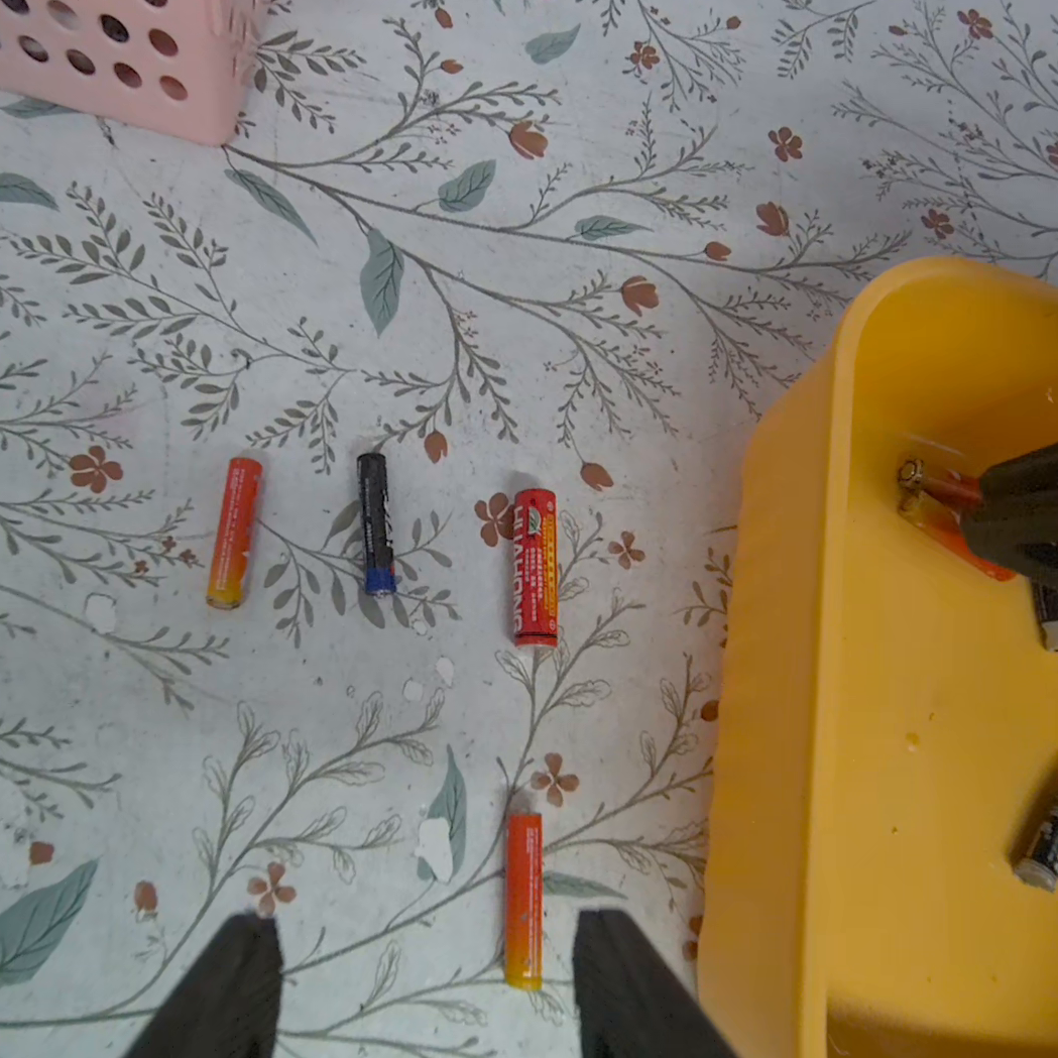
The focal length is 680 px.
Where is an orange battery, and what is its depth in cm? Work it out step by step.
Pixel: (245, 471)
Edges: (222, 608), (247, 457)
Span in pixels = sqrt((247 - 222)^2 + (608 - 457)^2) = 153 px
True span ≈ 4.4 cm
Depth = focal length * true span / span in pixels = 680 * 4.4 / 153 = 19.6 cm
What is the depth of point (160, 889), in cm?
18.3
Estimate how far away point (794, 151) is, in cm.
28.6
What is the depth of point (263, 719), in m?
0.20
